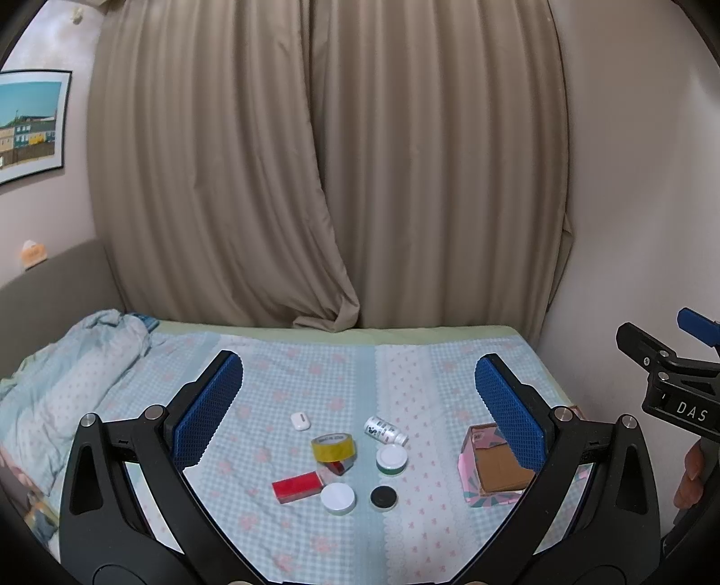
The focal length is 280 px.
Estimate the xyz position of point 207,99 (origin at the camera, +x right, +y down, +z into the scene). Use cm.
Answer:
(-53.3, -63.3, 71.1)

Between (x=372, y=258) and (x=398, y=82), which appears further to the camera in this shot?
(x=372, y=258)

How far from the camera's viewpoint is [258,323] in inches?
42.70

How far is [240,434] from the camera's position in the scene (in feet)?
1.934

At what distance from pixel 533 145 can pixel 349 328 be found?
950mm

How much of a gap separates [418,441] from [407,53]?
3.690ft

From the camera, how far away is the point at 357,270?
38.78 inches

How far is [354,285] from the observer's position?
3.285 feet

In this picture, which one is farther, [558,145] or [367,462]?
[558,145]

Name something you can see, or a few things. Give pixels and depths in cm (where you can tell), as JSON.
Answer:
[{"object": "white earbud case", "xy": [299, 421], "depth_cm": 64.4}, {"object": "crumpled blue blanket", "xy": [68, 374]}, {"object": "white lid", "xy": [392, 459], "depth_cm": 50.1}, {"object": "black cap", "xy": [384, 498], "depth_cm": 42.5}, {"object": "red box", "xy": [297, 487], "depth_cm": 44.5}, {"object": "white-lidded jar", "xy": [338, 498], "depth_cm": 42.2}]

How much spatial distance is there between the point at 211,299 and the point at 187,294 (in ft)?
0.482

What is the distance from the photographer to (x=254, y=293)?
102.7 cm

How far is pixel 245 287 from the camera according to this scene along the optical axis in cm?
101.9

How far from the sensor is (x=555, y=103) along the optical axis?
615 millimetres

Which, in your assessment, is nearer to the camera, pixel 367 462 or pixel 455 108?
pixel 367 462

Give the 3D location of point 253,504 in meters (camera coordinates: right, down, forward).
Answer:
(-0.225, 0.483, 0.411)

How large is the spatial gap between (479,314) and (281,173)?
0.925 metres

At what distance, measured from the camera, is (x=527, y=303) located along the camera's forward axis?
98.4 centimetres
